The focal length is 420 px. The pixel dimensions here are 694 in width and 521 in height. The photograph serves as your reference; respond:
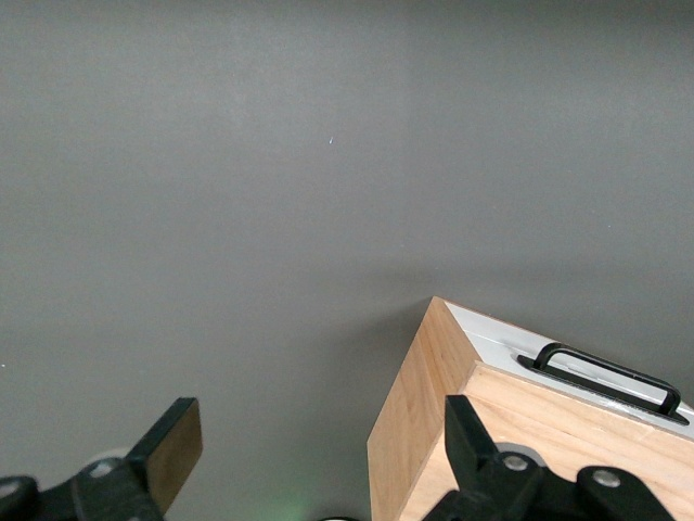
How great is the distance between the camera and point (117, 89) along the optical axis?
0.527 meters

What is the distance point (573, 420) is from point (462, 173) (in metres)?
0.317

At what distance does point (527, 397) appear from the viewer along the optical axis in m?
0.393

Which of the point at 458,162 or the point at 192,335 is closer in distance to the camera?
the point at 458,162

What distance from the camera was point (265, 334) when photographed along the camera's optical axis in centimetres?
60.8

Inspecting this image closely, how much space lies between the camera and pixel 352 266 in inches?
22.96

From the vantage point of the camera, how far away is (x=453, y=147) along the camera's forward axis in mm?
545

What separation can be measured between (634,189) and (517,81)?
0.709ft

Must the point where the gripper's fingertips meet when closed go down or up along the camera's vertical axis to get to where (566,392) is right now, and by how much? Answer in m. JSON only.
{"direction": "down", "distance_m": 0.060}

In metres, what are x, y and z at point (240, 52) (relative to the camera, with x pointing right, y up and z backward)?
(-0.136, 0.263, -0.517)

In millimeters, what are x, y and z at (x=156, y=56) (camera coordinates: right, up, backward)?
(-241, 258, -518)

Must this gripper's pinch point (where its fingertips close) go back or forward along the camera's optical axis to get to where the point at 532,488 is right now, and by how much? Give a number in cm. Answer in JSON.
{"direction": "back", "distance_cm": 6.8}

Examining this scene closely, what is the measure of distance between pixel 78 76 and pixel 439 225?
499 millimetres

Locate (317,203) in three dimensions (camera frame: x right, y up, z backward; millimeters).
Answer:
(-44, 82, -562)

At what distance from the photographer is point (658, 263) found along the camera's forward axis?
22.93 inches

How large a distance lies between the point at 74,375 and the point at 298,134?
48.7 cm

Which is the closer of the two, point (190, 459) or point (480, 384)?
point (190, 459)

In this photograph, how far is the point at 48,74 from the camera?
522mm

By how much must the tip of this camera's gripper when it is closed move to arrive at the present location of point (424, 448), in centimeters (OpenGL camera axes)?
(8.6, -12.5, -26.2)

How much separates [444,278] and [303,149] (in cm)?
25.9

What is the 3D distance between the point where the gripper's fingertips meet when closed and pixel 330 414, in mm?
503

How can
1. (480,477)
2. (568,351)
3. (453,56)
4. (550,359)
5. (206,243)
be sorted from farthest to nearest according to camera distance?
(206,243), (453,56), (550,359), (568,351), (480,477)

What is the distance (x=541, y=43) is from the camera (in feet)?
1.690

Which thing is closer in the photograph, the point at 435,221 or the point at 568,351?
the point at 568,351

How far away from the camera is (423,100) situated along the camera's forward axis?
530 millimetres

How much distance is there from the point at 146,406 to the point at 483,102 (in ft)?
2.120

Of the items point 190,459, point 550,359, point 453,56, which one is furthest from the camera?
point 453,56
